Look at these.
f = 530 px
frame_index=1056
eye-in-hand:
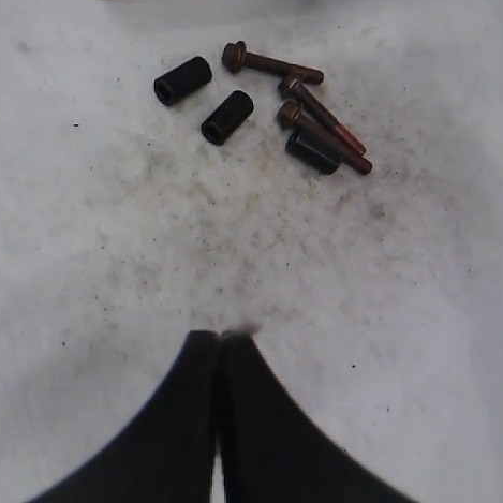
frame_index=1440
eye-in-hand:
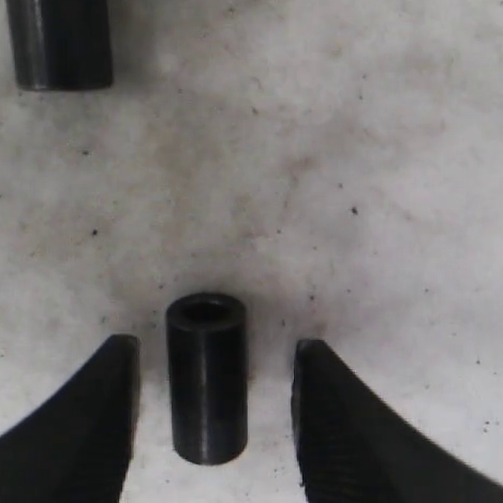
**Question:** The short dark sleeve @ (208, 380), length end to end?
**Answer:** approx. 3.7 cm

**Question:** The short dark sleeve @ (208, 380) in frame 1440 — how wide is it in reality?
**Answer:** approx. 1.7 cm

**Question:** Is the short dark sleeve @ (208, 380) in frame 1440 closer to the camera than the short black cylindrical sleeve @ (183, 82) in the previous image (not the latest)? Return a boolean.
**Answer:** true

